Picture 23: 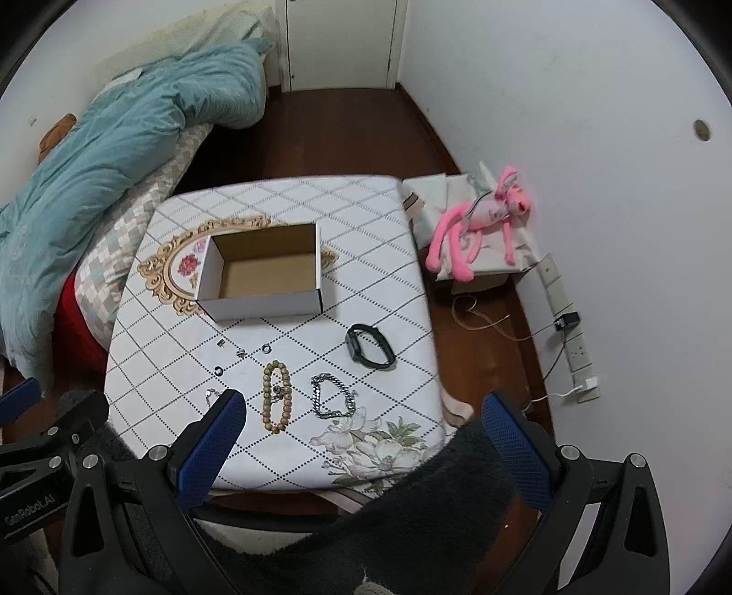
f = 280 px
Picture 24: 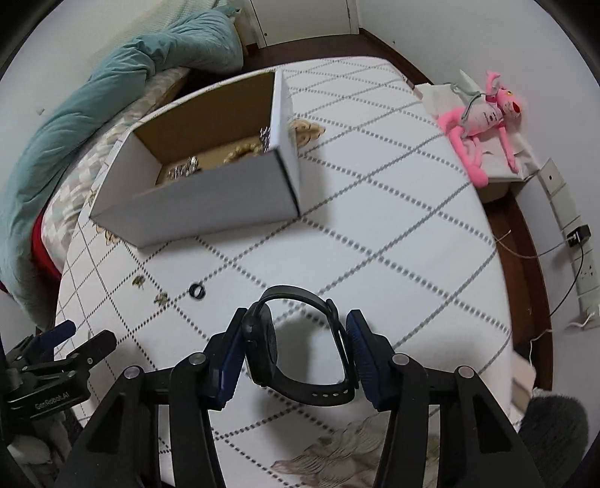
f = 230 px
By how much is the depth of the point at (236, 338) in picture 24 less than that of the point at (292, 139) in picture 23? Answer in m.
1.263 meters
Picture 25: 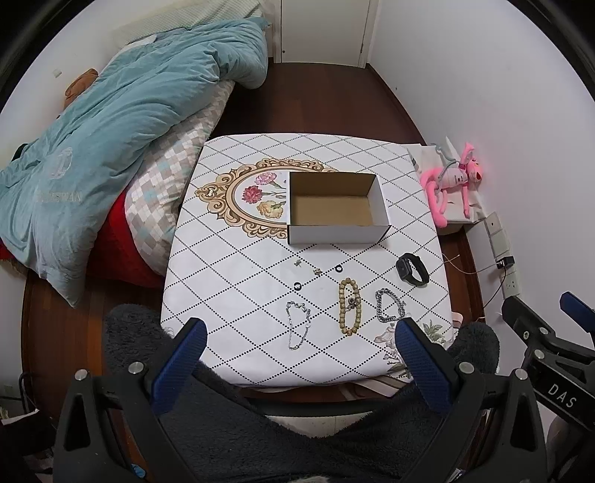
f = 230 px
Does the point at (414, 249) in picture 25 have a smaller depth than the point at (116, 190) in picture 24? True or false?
false
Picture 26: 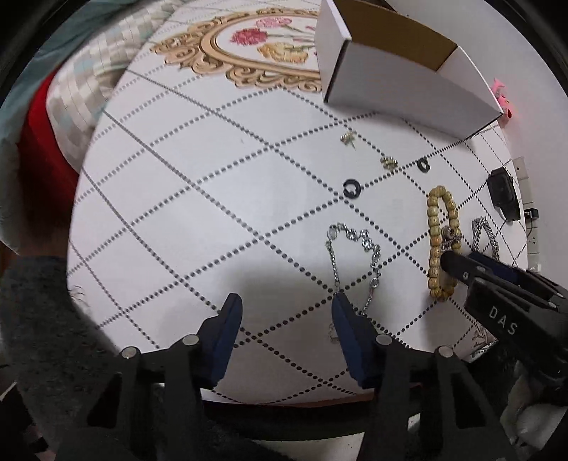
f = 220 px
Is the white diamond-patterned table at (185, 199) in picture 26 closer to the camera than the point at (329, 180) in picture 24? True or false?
true
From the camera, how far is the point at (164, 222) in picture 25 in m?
approx. 0.436 meters
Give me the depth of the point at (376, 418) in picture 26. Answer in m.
approx. 0.041 meters
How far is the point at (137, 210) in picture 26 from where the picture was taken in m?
approx. 0.136 meters
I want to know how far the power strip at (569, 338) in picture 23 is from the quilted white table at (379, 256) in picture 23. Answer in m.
approx. 0.593 meters
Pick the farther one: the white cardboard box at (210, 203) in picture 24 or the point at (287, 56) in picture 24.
the point at (287, 56) in picture 24
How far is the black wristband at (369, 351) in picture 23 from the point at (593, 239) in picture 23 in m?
approx. 0.608 meters
